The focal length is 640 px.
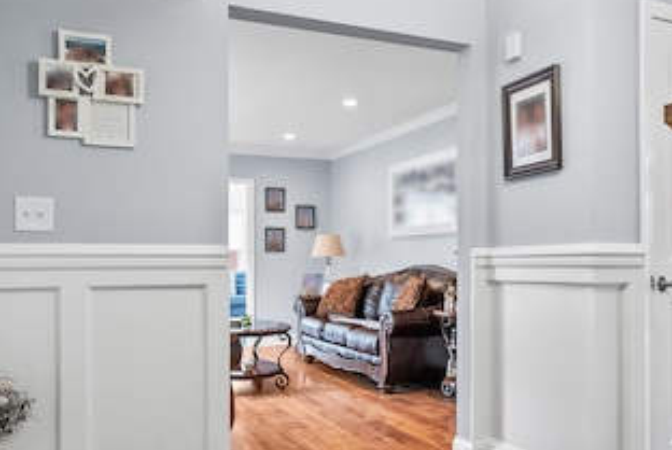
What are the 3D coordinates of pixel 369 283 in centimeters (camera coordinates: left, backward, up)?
(-34, -632, -59)

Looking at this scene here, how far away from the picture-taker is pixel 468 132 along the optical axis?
3233mm

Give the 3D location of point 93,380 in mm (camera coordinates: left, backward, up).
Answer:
(905, -2400, -586)

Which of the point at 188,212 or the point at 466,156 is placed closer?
the point at 188,212

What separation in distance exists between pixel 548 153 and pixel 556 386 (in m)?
1.01

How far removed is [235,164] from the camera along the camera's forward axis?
814cm

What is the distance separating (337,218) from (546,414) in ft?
19.4

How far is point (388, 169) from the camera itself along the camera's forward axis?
23.9 ft

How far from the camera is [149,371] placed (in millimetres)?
2479

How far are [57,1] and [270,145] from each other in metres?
5.48

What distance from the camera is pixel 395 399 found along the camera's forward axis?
473 centimetres

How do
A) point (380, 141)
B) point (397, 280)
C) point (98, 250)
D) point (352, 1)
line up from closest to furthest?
point (98, 250) → point (352, 1) → point (397, 280) → point (380, 141)

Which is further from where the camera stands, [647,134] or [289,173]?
[289,173]

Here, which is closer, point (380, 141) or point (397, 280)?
point (397, 280)

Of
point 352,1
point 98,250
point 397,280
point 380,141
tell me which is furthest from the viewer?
point 380,141

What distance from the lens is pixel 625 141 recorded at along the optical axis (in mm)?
2674

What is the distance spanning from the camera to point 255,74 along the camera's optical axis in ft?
16.9

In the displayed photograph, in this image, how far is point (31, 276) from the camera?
7.71ft

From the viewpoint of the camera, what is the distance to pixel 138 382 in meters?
2.46

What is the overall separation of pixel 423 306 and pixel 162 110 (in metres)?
3.19

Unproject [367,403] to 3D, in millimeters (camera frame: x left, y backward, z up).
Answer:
(-230, -4575, -1307)

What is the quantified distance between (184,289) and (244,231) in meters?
5.71

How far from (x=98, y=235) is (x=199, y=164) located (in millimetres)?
477
